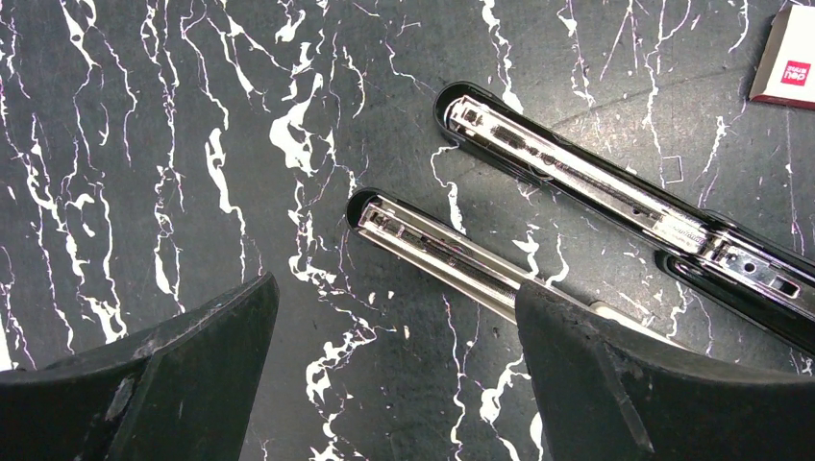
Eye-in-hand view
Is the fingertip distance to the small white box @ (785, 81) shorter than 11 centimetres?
no
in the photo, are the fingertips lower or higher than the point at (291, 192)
lower
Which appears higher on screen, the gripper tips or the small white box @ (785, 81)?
the small white box @ (785, 81)
